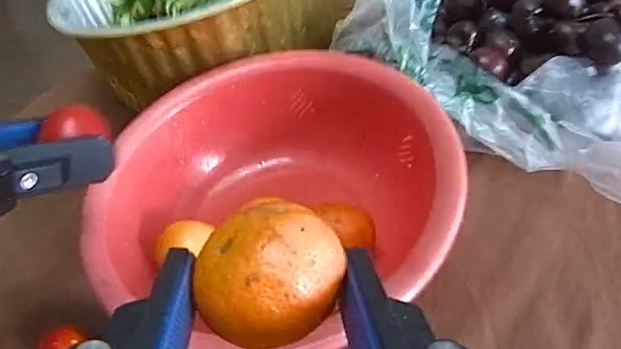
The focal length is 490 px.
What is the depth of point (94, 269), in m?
0.220
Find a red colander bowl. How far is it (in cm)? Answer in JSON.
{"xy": [311, 128], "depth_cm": 31.1}
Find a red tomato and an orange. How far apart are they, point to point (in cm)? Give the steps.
Red tomato: pixel (70, 121), depth ≈ 19.6 cm
Orange: pixel (271, 269), depth ≈ 10.1 cm
Difference in the image plane ≈ 9.0 cm
Depth difference = 19.6 − 10.1 = 9.5 cm
Distance = √(difference in the image plane² + depth difference²) = √(9.0² + 9.5²) = 13.1 cm
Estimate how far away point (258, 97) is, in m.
0.311
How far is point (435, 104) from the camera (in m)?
0.244
